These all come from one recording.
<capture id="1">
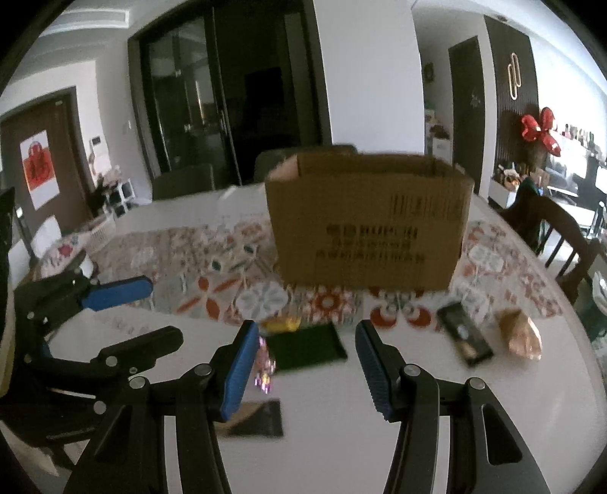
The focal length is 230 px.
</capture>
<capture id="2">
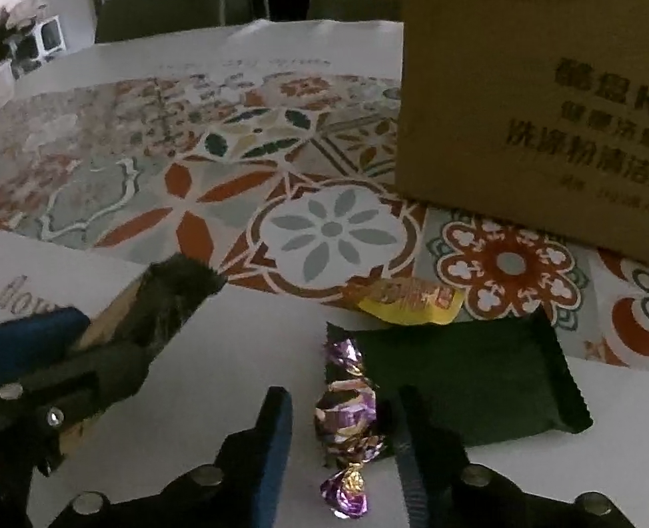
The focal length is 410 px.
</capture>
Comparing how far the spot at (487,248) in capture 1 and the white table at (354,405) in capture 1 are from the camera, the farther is the spot at (487,248) in capture 1.
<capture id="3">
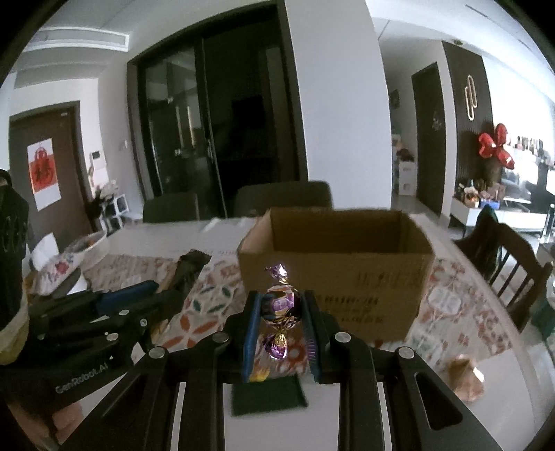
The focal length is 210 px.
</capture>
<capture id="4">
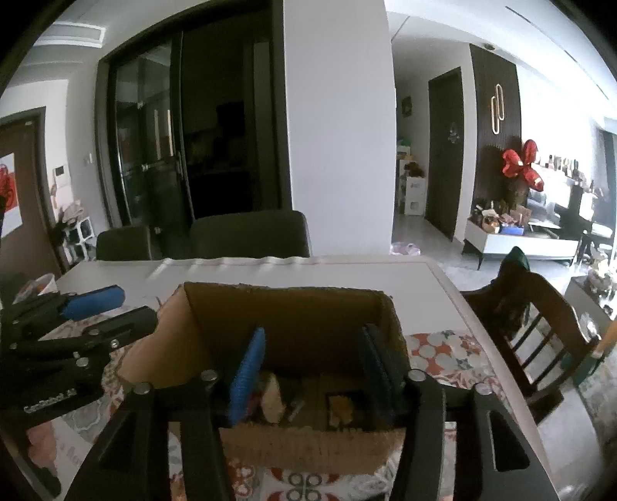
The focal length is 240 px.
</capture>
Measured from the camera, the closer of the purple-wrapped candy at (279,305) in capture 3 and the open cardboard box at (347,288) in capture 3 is the purple-wrapped candy.
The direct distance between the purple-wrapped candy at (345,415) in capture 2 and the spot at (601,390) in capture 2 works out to 10.7 centimetres.
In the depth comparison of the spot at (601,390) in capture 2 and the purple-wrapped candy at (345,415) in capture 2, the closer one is the purple-wrapped candy at (345,415) in capture 2.
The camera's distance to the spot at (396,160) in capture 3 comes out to 313.3 centimetres.
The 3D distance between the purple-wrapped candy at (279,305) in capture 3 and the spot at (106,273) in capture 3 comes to 71.5 centimetres.
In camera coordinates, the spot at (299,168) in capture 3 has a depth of 140.9 centimetres.
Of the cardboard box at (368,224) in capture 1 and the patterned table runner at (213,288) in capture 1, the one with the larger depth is the patterned table runner.
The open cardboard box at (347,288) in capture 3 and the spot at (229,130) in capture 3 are 166.5 centimetres apart.
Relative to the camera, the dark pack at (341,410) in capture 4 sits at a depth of 25.0 centimetres.
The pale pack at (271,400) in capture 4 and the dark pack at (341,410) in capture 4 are 8.6 centimetres apart.
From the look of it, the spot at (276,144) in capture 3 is 153.9 centimetres from the camera.
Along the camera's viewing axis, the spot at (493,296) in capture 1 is 25.2 centimetres out.
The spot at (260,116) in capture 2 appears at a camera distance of 32.1 centimetres.
